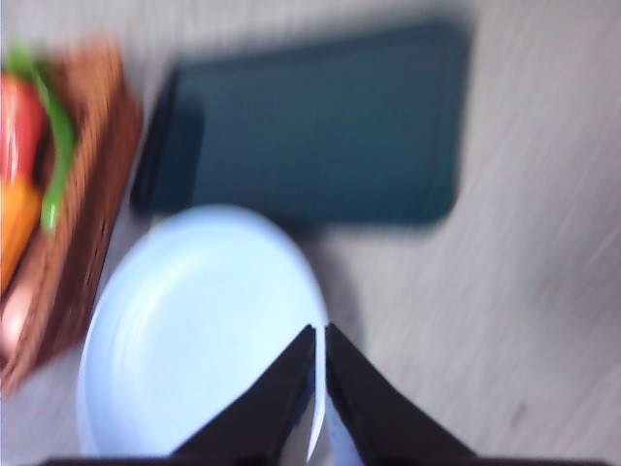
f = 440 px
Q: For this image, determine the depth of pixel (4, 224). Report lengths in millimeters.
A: 372 mm
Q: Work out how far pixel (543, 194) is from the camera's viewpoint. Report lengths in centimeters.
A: 23 cm
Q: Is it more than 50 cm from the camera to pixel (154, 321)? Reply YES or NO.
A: NO
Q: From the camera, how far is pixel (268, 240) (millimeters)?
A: 273 mm
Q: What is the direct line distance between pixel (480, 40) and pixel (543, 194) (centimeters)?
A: 11 cm
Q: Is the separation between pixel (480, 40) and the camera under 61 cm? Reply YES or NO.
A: YES
